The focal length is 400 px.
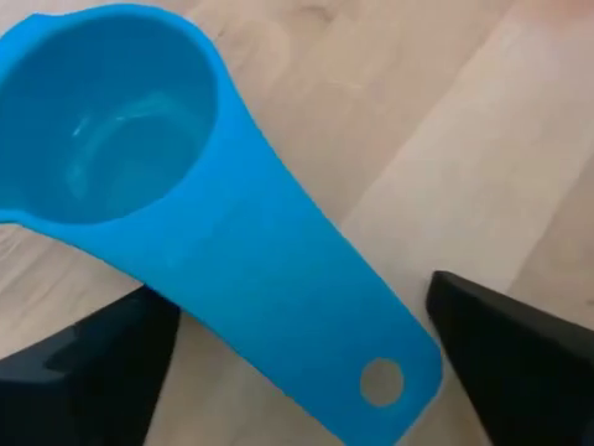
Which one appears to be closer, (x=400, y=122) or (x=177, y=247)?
(x=177, y=247)

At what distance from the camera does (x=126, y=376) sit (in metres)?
0.075

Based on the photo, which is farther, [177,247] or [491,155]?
[491,155]

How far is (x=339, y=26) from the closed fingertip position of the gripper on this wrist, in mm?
82

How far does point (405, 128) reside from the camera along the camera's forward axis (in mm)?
114

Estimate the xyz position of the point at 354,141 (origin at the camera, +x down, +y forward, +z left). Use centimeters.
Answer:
(-2.2, 11.3, -1.6)

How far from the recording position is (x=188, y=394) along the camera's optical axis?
0.094m

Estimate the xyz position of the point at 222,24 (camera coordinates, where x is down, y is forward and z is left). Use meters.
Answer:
(-0.063, 0.126, 0.024)

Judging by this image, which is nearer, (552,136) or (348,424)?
(348,424)

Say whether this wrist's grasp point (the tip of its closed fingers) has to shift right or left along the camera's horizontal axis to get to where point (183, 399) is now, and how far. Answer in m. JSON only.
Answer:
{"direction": "left", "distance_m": 0.029}

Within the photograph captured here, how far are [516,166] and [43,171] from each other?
0.117m

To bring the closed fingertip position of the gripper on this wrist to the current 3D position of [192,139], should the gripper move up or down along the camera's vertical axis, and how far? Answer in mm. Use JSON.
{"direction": "up", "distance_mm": 42}

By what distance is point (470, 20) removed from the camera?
4.86 inches

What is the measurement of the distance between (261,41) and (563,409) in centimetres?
11.6

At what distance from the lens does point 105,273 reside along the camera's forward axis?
103 mm

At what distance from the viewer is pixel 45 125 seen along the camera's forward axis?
87 millimetres

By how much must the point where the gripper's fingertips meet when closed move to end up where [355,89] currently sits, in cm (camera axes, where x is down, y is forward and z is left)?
(-5.9, 0.8, -1.5)

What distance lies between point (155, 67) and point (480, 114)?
0.087m

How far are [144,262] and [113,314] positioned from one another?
0.70 inches

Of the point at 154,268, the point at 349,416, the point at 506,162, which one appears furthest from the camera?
the point at 506,162

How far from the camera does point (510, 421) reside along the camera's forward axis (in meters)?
0.079

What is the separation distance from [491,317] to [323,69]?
0.264 feet

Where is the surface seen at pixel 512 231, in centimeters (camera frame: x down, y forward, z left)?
(0.2, 10.4, -5.4)

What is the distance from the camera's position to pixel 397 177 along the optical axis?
0.359ft

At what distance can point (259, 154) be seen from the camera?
75mm

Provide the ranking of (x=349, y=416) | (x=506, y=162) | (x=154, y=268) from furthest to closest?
1. (x=506, y=162)
2. (x=349, y=416)
3. (x=154, y=268)

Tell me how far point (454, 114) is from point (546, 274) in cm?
4.7
